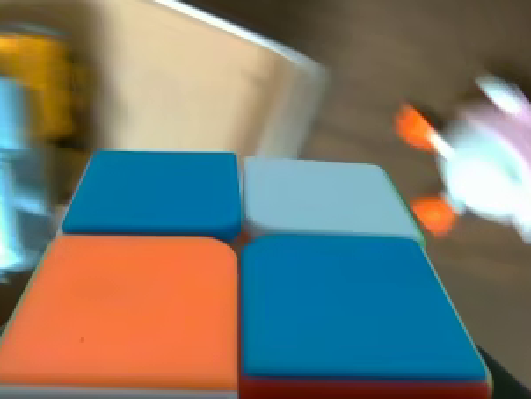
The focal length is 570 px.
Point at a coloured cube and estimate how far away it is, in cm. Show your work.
Location: (364, 371)
Opposite edges: (241, 338), (468, 338)
Apparent size = 468 − 241 = 227 px
True size ≈ 2.3 cm
Distance = focal length × true size ÷ apparent size = 570 × 2.3 ÷ 227 = 5.8 cm
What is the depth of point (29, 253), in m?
0.23
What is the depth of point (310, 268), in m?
0.07
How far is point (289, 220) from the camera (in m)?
0.07
